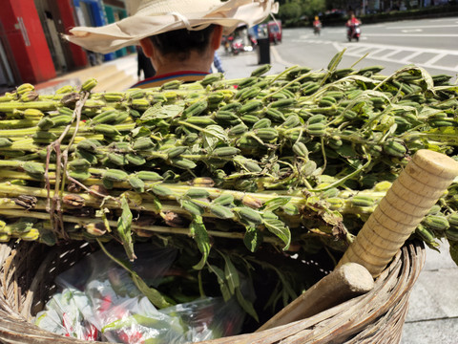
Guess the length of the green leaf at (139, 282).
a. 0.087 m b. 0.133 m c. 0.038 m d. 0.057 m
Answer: b
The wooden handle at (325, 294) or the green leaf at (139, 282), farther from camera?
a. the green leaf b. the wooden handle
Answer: a
